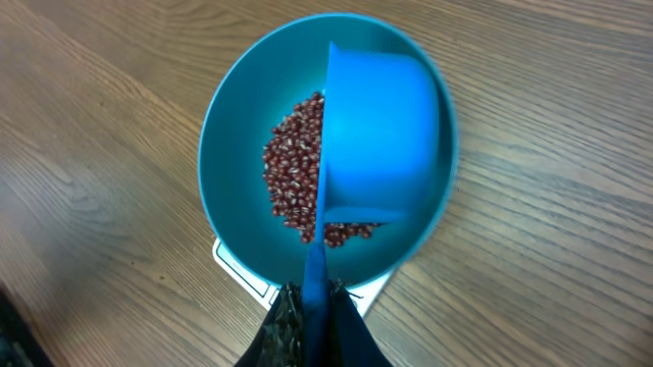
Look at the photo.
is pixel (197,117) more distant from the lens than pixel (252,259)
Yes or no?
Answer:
Yes
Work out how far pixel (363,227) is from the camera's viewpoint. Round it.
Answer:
24 cm
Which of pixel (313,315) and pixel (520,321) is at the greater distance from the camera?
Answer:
Pixel (520,321)
